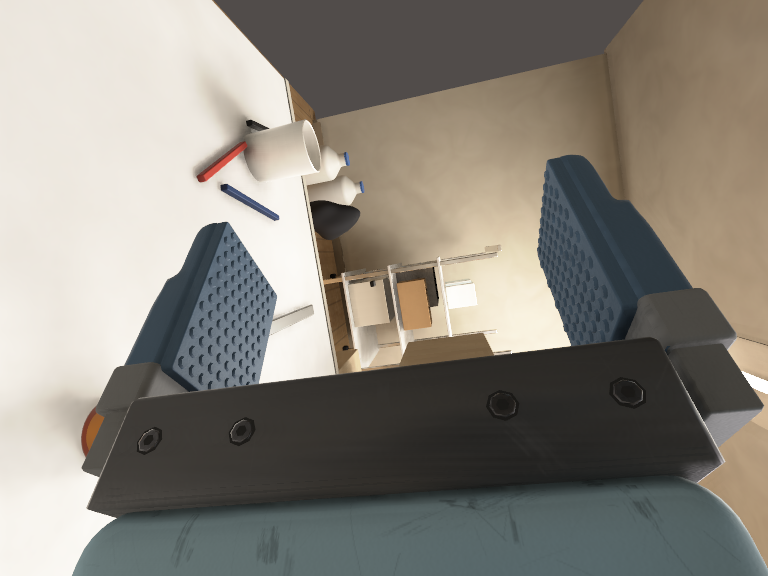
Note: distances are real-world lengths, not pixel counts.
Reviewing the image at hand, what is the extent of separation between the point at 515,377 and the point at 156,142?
528mm

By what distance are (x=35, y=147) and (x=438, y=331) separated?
4078mm

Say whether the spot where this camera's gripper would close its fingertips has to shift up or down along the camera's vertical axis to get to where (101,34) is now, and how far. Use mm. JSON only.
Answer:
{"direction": "up", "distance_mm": 244}

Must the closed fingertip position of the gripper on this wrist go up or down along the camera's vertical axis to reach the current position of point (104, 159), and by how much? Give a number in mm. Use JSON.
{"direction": "up", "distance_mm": 109}

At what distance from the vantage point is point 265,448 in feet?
0.21

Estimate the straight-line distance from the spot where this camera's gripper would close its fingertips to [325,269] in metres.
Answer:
3.84

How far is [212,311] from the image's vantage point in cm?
10.7

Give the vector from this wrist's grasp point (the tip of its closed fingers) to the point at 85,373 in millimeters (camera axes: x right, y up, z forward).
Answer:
(-253, -88, 204)

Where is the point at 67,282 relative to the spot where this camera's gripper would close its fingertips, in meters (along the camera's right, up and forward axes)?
(-0.265, -0.012, 0.201)

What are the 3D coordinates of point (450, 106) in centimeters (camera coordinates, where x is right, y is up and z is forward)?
(67.6, 184.4, 404.6)

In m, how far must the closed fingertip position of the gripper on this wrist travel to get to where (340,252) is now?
4.21

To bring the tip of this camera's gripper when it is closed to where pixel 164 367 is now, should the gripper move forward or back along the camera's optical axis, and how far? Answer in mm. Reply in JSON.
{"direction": "back", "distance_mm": 40}

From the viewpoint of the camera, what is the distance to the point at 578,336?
0.10 meters

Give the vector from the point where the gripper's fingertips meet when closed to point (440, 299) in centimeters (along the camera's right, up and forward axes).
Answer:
(59.8, -13.8, 410.1)

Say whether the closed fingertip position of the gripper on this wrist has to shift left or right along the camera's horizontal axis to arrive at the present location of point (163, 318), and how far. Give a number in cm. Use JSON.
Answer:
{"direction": "left", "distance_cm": 5.7}

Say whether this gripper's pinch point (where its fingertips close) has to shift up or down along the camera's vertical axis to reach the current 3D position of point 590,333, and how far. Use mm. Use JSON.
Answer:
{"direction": "down", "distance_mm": 27}

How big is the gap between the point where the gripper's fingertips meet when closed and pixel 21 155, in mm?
346

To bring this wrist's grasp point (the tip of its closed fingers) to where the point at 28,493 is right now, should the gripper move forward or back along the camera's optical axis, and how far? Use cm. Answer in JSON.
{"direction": "forward", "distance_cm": 14.8}

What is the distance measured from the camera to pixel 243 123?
0.70 metres

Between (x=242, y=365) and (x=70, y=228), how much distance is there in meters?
0.33
